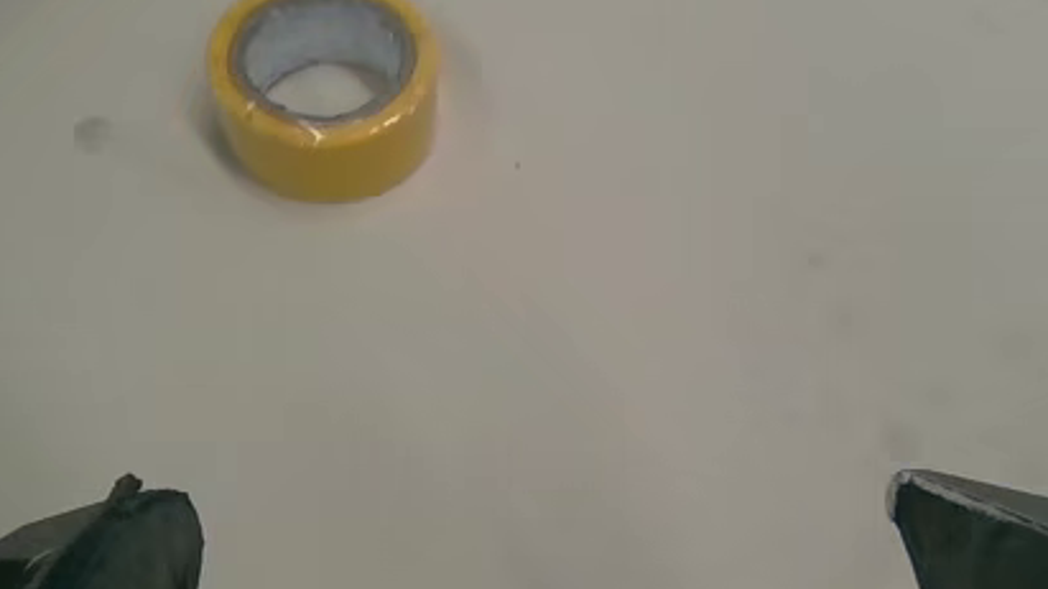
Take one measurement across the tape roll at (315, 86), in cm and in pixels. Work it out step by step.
Real size ≈ 3.9 cm
Endpoints: (212, 86), (434, 86)
Apparent size = 434 - 212 = 222 px
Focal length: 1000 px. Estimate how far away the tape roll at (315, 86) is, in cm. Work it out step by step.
Distance = focal length * real size / apparent size = 1000 * 3.9 / 222 = 17.6 cm
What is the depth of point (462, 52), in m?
0.20
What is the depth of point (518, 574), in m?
0.15
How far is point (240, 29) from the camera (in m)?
0.18
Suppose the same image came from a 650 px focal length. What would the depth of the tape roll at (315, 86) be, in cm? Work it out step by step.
Distance = focal length * real size / apparent size = 650 * 3.9 / 222 = 11.4 cm
